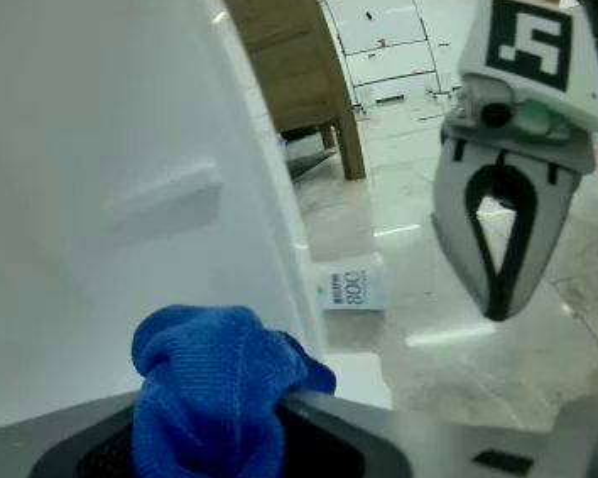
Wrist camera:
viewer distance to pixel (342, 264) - 293 millimeters
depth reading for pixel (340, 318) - 300 millimeters
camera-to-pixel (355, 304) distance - 297 millimeters
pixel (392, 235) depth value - 454 millimeters
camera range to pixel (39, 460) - 26 millimeters
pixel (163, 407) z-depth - 61 millimeters
